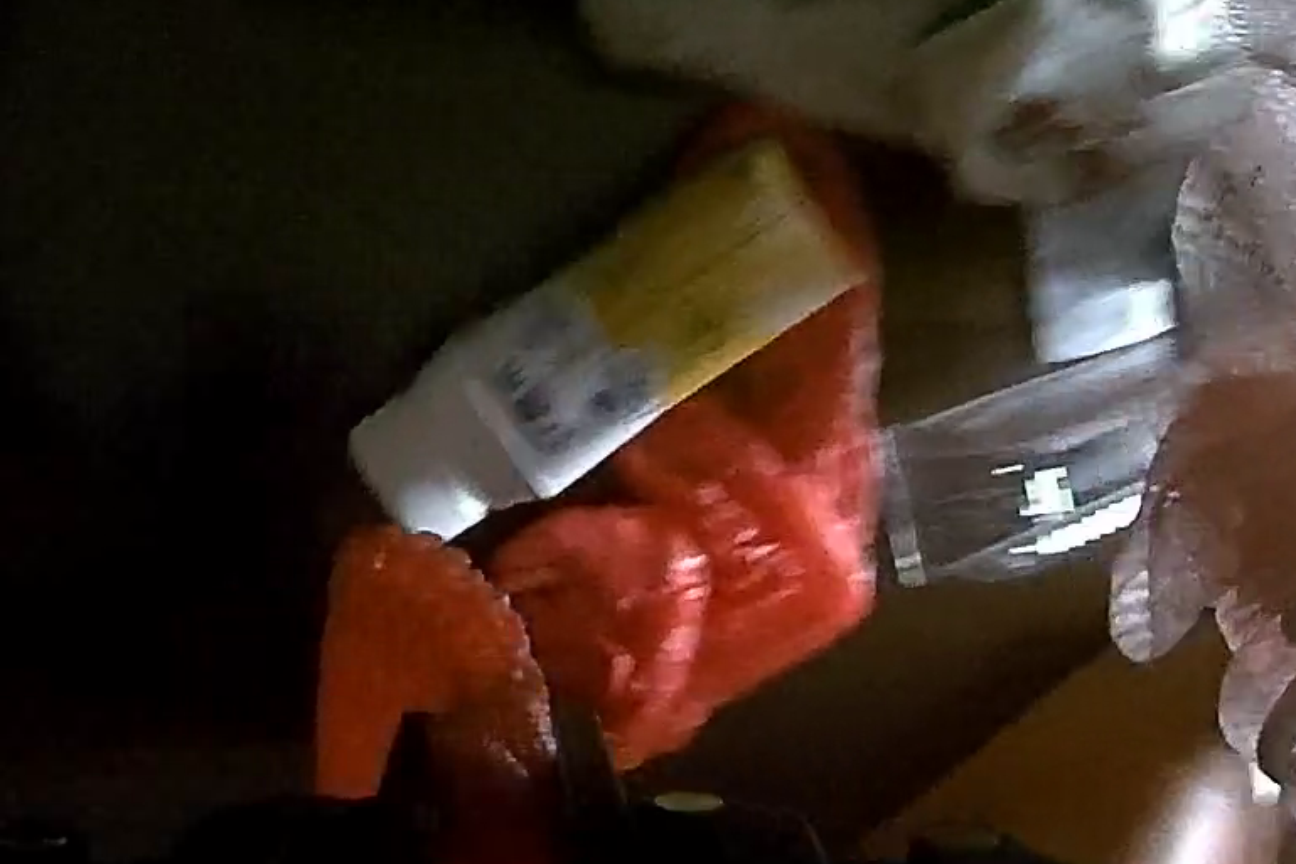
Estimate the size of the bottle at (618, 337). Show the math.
Real size ≈ 13.6 cm
Edge pixels: (381, 501), (814, 202)
Size in pixels = √((814 - 381)² + (501 - 202)²) = 526 px
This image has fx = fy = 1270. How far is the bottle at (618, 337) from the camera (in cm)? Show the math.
Depth = focal length × real size / size in pixels = 1270 × 13.6 / 526 = 32.8 cm
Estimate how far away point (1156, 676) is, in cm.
39.6
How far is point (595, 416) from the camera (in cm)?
31.9
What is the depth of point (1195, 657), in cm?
39.4
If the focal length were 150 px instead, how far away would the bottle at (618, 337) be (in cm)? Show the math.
Depth = focal length × real size / size in pixels = 150 × 13.6 / 526 = 3.9 cm
